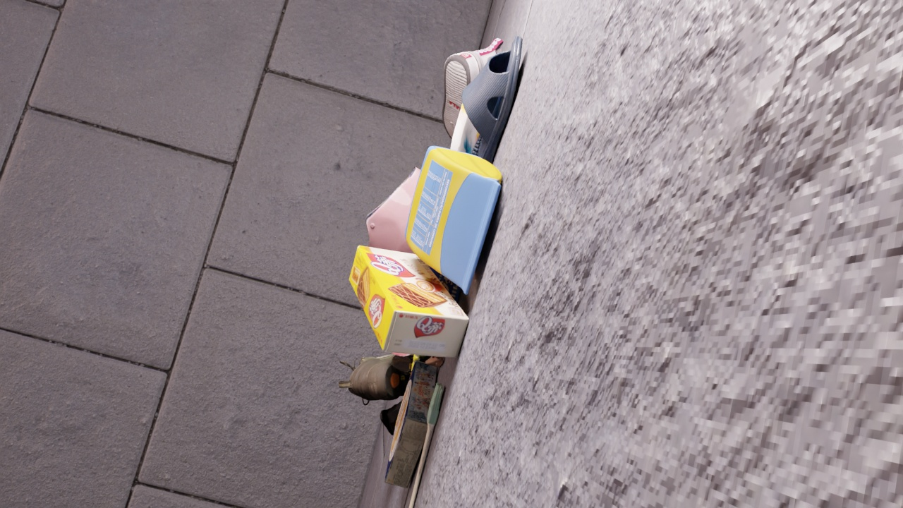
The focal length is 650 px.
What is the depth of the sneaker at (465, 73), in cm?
131.8
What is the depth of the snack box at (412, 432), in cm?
105.2
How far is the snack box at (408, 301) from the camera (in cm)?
93.4
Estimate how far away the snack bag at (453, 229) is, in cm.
91.7
